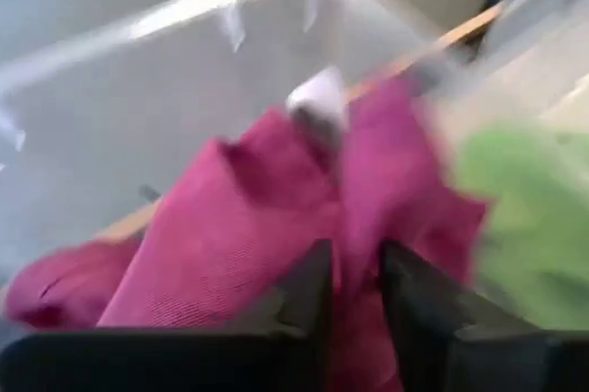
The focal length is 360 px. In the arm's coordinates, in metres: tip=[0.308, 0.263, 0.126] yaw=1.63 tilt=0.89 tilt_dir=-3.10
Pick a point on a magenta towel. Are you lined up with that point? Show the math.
Magenta towel: at (246, 213)
Where the gripper would land if lowered vertically: (360, 257)
Offset right in the picture: about -0.034 m
Offset up in the picture: about 0.008 m
Picture right, in the arm's axes = (cos(yaw), sin(yaw)) = (cos(1.63), sin(1.63)) = (-0.059, 0.998)
Picture up, in the arm's axes = (-sin(yaw), cos(yaw)) = (-0.998, -0.059)
Move = offset right * picture right + offset up * picture up = -0.034 * (-0.059, 0.998) + 0.008 * (-0.998, -0.059) = (-0.006, -0.034) m
Goal = tip + move = (0.308, 0.263) + (-0.006, -0.034) = (0.302, 0.229) m
Length of the move = sqrt((-0.006)^2 + (-0.034)^2) = 0.035 m
Lined up (within 0.02 m)? 0.035 >= 0.02, so no
